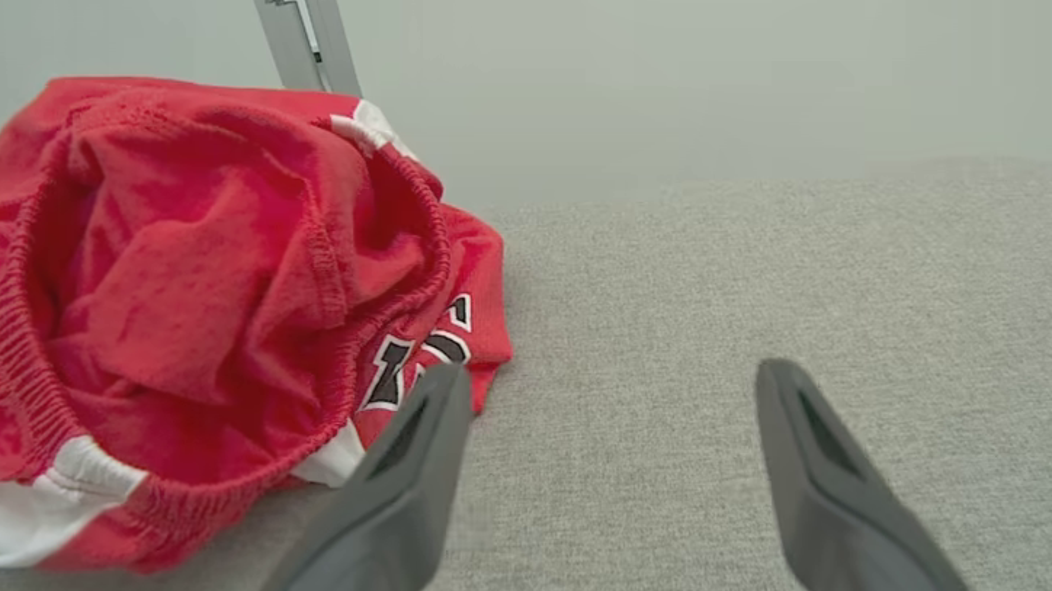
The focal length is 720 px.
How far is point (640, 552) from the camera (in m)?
0.223
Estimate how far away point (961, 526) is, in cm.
22.2
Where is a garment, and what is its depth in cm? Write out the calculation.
Position in the image: (208, 269)
Endpoints: (181, 559), (220, 87)
Apparent size = sqrt((220 - 181)^2 + (559 - 87)^2) = 474 px
Actual size ≈ 14.4 cm
Distance = focal length * actual size / apparent size = 720 * 14.4 / 474 = 21.9 cm
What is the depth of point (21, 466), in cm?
18.9
